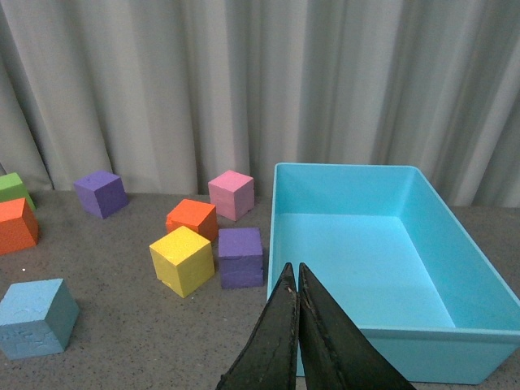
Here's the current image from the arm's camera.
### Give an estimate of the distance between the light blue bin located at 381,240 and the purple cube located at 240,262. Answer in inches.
10.1

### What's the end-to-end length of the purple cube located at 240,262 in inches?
3.2

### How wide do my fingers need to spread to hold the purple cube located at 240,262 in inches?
2.2

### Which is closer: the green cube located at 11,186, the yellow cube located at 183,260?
yellow cube

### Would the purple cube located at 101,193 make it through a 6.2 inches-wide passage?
yes

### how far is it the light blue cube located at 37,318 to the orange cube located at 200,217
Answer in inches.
9.2

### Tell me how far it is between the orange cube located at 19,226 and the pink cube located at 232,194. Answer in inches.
13.6

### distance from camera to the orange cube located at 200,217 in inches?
19.4

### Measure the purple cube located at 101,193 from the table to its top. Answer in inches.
2.4

